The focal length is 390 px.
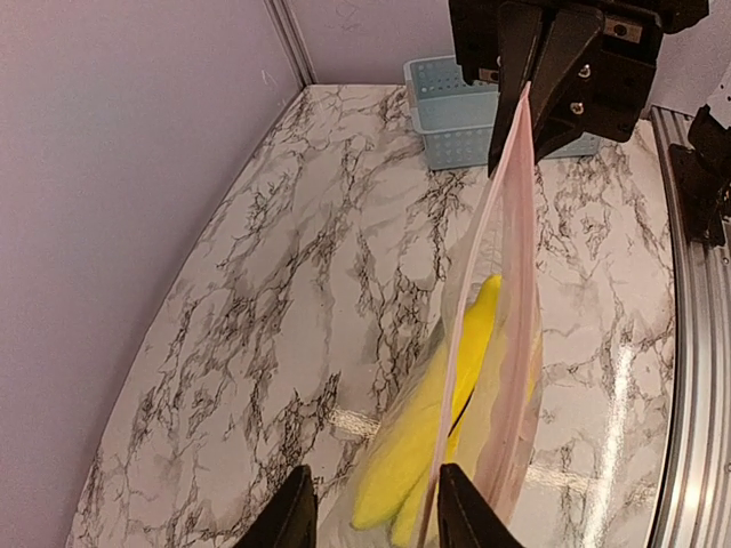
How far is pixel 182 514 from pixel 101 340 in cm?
27.1

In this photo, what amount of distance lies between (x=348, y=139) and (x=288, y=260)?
0.823 feet

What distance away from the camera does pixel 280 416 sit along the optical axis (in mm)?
421

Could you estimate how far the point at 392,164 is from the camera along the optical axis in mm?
579

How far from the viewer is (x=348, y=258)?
509 mm

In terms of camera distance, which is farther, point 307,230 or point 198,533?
point 307,230

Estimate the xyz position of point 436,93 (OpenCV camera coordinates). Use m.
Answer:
(0.115, -0.337, 0.627)

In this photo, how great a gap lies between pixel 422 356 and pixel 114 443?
18.03 inches

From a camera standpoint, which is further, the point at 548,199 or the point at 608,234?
the point at 548,199

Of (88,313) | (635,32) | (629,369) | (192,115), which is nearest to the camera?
(635,32)

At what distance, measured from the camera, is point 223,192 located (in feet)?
2.146

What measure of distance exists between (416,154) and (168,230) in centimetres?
41.3

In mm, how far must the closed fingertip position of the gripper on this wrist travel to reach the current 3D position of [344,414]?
330

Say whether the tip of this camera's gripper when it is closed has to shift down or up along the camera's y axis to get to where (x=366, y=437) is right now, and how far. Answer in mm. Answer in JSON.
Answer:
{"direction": "down", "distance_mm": 114}

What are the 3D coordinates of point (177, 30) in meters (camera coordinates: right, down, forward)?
(-0.304, -0.391, 0.459)

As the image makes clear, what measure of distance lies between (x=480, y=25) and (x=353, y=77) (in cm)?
68.8

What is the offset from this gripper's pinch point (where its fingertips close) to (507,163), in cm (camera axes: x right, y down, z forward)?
(4.2, -9.0, 2.1)

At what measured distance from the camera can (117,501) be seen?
39.6 centimetres

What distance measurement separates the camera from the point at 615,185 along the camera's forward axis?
47.7cm

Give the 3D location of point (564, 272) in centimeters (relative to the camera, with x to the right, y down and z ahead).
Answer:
(23.5, -1.1, 43.3)

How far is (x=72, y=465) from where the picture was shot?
1.353 ft

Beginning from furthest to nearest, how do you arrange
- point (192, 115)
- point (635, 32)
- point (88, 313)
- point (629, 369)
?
1. point (192, 115)
2. point (88, 313)
3. point (629, 369)
4. point (635, 32)

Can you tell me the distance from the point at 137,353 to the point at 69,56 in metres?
0.447

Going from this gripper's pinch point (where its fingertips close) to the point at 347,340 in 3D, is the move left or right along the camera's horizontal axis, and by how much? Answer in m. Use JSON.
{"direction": "left", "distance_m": 0.030}

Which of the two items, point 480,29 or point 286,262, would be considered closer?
point 480,29

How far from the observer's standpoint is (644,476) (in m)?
0.297

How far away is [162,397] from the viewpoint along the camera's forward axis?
0.464 meters
